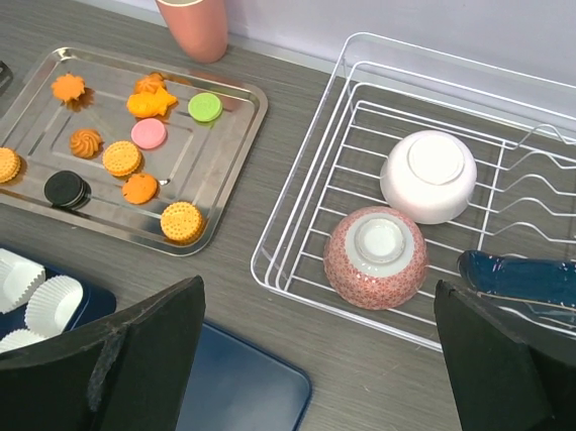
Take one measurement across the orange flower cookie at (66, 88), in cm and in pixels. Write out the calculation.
Actual size ≈ 4.4 cm
Edges: (53, 93), (84, 82)
Size in pixels = √((84 − 53)² + (93 − 82)²) = 33 px
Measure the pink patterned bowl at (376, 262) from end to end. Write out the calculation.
Actual size ≈ 10.7 cm
Edges: (323, 258), (426, 258)
Size in pixels = 426 − 323 = 103 px
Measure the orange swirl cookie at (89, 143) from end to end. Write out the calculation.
Actual size ≈ 3.8 cm
Edges: (70, 143), (100, 143)
Size in pixels = 100 − 70 = 30 px
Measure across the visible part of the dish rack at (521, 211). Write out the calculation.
Actual size ≈ 32.0 cm
Edges: (425, 346), (497, 67)
Size in pixels = √((497 − 425)² + (346 − 67)²) = 288 px
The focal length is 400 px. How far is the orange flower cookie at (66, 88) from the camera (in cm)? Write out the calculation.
Distance = focal length × actual size / size in pixels = 400 × 4.4 / 33 = 53.3 cm
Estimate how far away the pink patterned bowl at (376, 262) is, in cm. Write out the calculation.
Distance = focal length × actual size / size in pixels = 400 × 10.7 / 103 = 41.6 cm
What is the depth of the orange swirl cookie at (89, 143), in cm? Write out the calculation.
Distance = focal length × actual size / size in pixels = 400 × 3.8 / 30 = 50.7 cm
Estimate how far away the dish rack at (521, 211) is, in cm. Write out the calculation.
Distance = focal length × actual size / size in pixels = 400 × 32.0 / 288 = 44.4 cm
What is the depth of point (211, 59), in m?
0.562
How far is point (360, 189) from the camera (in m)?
0.487
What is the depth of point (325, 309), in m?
0.413
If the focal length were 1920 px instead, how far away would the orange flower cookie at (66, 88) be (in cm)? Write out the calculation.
Distance = focal length × actual size / size in pixels = 1920 × 4.4 / 33 = 256.0 cm
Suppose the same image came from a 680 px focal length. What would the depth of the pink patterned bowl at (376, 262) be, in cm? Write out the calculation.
Distance = focal length × actual size / size in pixels = 680 × 10.7 / 103 = 70.6 cm
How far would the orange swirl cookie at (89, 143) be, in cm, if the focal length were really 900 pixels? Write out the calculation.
Distance = focal length × actual size / size in pixels = 900 × 3.8 / 30 = 114.0 cm
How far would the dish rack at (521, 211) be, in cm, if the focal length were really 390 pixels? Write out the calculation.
Distance = focal length × actual size / size in pixels = 390 × 32.0 / 288 = 43.3 cm
